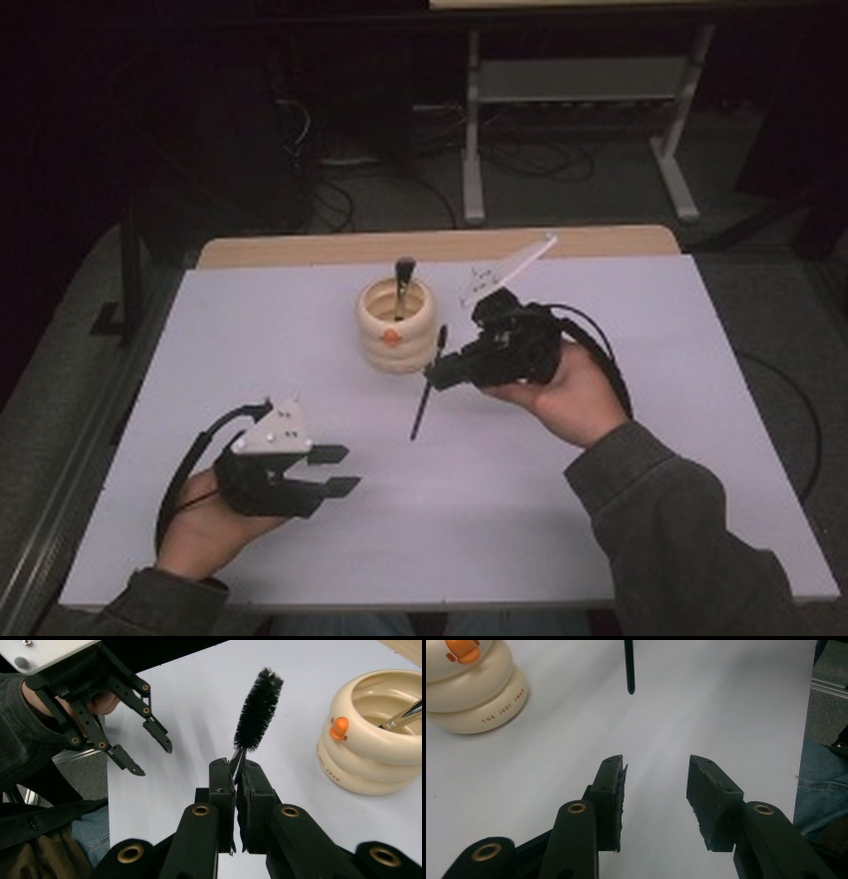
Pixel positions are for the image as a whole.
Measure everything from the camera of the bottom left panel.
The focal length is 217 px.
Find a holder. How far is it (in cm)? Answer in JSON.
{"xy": [367, 754], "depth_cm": 18.8}
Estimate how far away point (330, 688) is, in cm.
33.9
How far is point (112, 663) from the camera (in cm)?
20.0
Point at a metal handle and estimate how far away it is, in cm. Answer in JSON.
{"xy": [403, 717], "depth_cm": 20.0}
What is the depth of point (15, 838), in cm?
32.3
